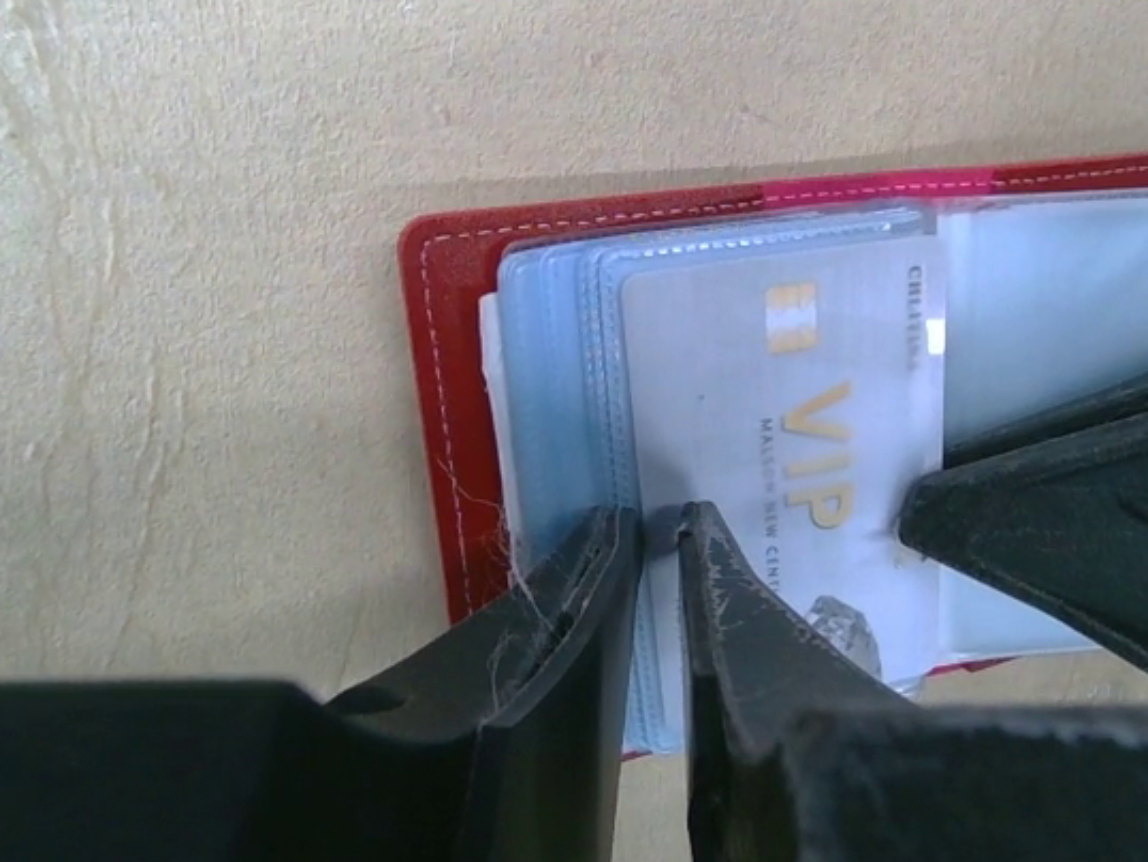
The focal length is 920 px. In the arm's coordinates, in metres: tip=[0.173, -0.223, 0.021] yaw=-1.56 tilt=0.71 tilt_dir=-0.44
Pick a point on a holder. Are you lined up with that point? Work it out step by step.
Holder: pixel (449, 404)
Where the gripper would land, going straight down: (629, 497)
Offset right in the picture ≈ -0.031 m
Offset up in the picture ≈ 0.020 m
Picture right, in the arm's axes = (cos(yaw), sin(yaw)) = (cos(-1.56), sin(-1.56)) = (0.011, -1.000)
Picture up, in the arm's axes = (-sin(yaw), cos(yaw)) = (1.000, 0.011)
Move = offset right * picture right + offset up * picture up = -0.031 * (0.011, -1.000) + 0.020 * (1.000, 0.011) = (0.020, 0.031) m
New position = tip + move = (0.173, -0.223) + (0.020, 0.031) = (0.193, -0.192) m
Length of the move = sqrt(0.020^2 + 0.031^2) = 0.037 m
Lined up (within 0.02 m)? 0.037 >= 0.02, so no
